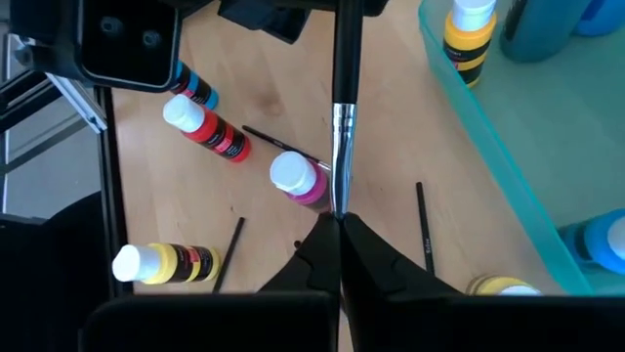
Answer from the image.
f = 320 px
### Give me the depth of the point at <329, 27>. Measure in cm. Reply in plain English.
Looks like 35.8 cm.

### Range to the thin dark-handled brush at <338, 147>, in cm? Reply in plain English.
Around 9.6 cm.

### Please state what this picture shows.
The picture shows a dark gripper holding a brush above a wooden surface scattered with small paint bottles and other thin, dark-handled tools.

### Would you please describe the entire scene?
A black gripper holds a brush with a dark handle and a silver metal band over a light wooden surface. Small bottles in colours such as red, yellow and magenta are scattered on the surface among thin dark sticks or brushes. On the right, a translucent teal tray contains more bottles, including yellow and blue ones.

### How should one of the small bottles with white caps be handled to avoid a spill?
Keep its cap firmly closed.

